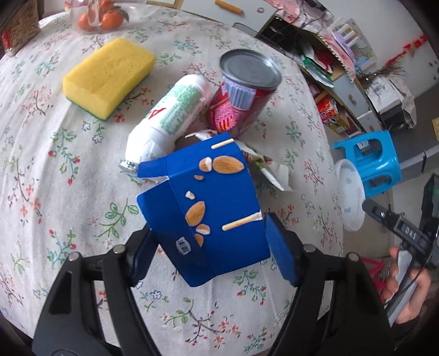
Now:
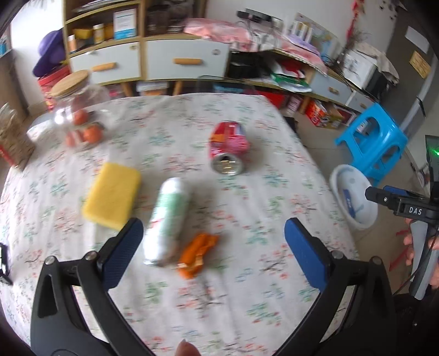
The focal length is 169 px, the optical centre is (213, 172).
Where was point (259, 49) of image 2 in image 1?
[302, 27]
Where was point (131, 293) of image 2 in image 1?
[84, 213]
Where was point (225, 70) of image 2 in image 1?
[261, 29]
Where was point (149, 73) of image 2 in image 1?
[182, 3]
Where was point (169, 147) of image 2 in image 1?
[193, 55]
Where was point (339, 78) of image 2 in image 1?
[362, 92]
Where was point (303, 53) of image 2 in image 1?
[341, 52]
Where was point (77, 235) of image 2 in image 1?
[42, 118]
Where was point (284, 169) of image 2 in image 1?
[304, 130]
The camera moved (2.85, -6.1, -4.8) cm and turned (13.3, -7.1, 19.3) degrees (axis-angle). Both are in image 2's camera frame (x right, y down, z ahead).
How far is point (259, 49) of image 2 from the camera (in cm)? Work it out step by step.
Match in image 1: (302, 27)
Lens distortion: too large to triangulate
Depth ≈ 61.5 cm
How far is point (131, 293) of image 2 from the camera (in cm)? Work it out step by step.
Match in image 1: (84, 213)
Lens distortion: too large to triangulate
Depth ≈ 14.5 cm
